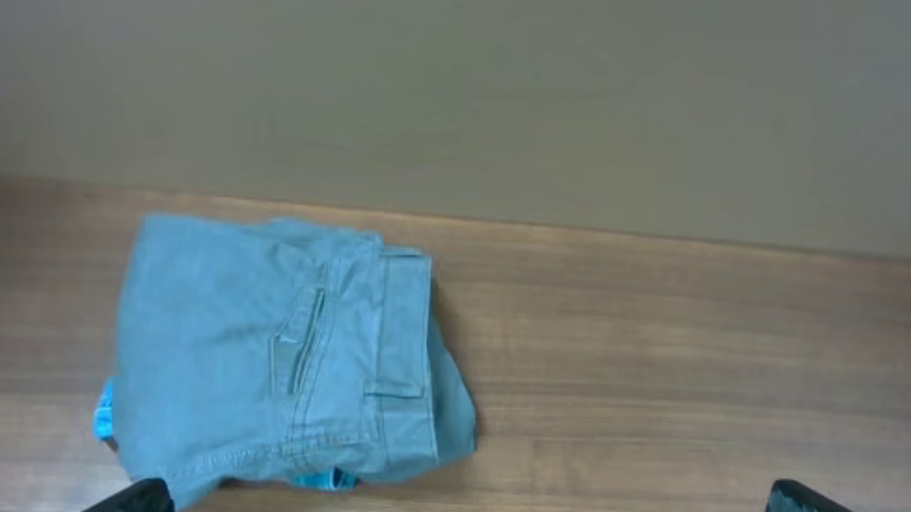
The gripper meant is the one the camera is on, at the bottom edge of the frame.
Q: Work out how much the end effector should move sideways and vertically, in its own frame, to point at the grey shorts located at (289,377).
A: It's 14.2 centimetres left and 18.8 centimetres down in the gripper's frame.
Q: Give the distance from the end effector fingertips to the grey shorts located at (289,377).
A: 39.5 centimetres from the fingertips.
